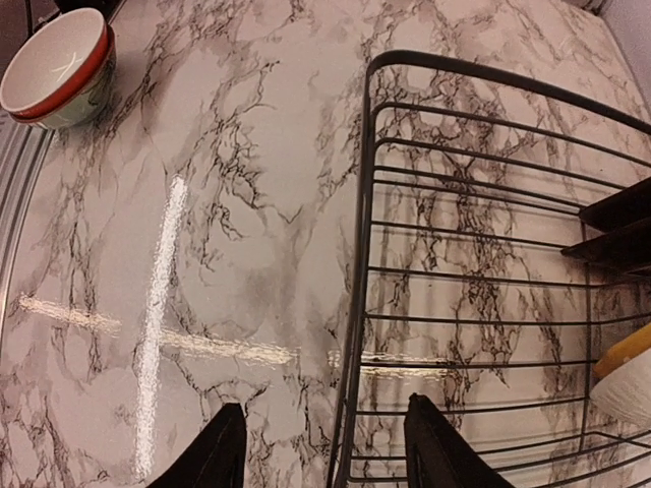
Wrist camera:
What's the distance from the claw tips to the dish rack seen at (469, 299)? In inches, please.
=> Close to 7.1 inches.
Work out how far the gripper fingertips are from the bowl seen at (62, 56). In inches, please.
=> 14.2 inches away.
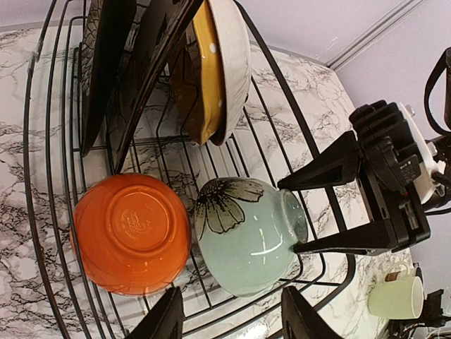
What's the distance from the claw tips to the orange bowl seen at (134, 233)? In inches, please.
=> Close to 3.9 inches.
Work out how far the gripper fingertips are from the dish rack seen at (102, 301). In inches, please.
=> 6.7 inches away.
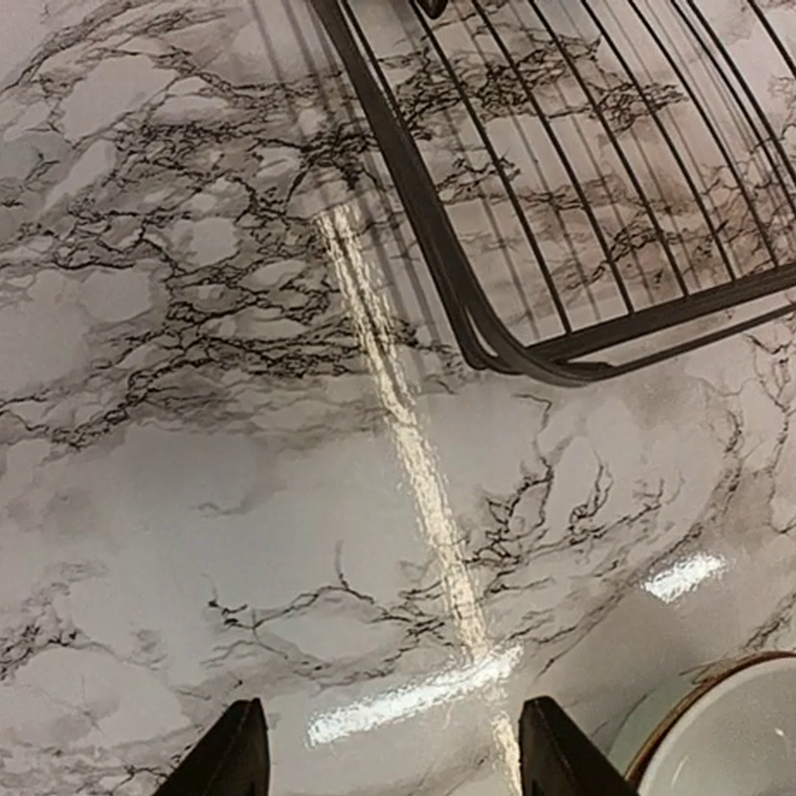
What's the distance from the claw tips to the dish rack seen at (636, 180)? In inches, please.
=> Close to 10.1 inches.
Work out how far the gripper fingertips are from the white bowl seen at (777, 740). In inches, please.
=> 8.1 inches away.
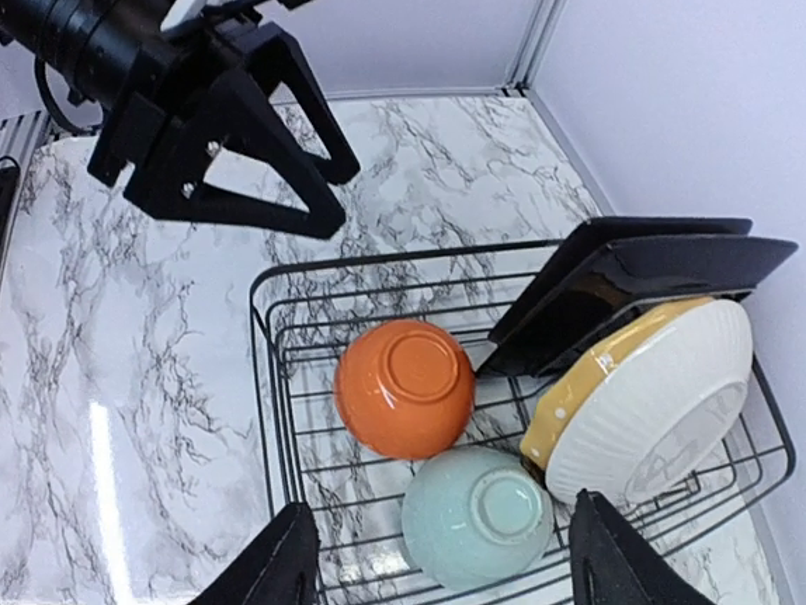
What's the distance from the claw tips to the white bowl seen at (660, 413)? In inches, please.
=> Close to 8.6 inches.
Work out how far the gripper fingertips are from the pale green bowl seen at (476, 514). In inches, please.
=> 8.5 inches away.
